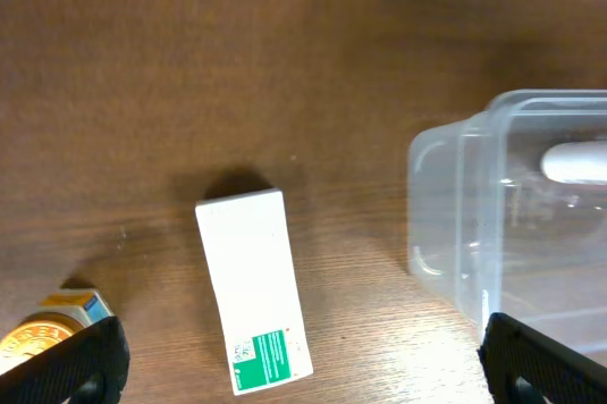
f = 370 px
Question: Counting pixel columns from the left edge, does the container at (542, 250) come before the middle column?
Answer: No

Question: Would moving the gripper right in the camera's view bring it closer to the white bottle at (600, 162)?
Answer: Yes

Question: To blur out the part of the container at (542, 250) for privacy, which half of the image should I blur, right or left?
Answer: Right

